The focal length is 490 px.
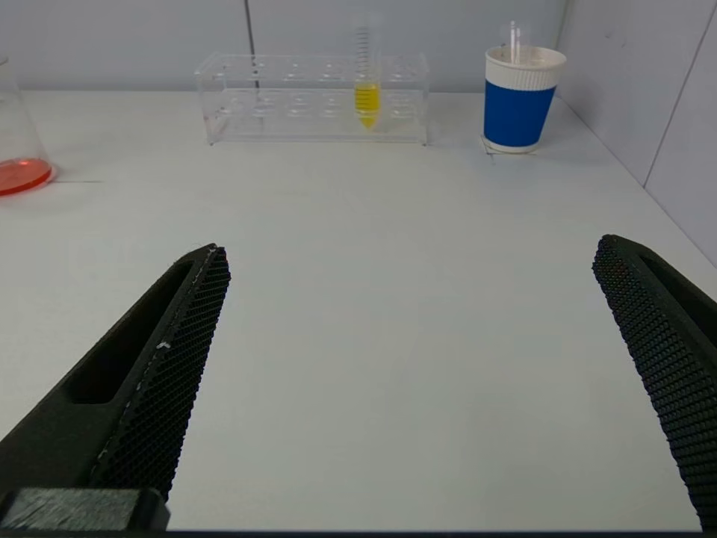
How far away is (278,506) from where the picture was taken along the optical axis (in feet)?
0.71

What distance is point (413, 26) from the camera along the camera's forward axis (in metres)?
0.63

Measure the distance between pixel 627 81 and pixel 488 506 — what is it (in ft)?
1.46

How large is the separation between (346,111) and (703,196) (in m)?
0.34

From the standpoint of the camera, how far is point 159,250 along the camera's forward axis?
37.4 centimetres

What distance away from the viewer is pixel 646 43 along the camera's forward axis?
0.44m

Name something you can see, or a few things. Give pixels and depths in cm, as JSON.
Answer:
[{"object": "yellow-pigment test tube", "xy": [367, 93], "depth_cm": 50.5}, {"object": "matching cup", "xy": [520, 96], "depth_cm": 46.2}]

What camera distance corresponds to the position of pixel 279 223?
1.314 feet

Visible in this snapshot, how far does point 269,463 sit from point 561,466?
140 mm

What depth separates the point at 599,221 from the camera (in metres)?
0.40

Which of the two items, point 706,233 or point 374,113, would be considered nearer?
point 706,233

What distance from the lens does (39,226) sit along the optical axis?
0.40 meters

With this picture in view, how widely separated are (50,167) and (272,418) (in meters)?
0.38

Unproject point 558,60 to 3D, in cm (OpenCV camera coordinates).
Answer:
(19.5, -20.3, 46.8)

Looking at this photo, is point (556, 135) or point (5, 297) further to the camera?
point (556, 135)

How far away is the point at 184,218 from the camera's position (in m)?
0.41

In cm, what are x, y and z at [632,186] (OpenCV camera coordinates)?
(25.8, -7.8, 44.9)

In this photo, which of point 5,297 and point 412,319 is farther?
point 5,297
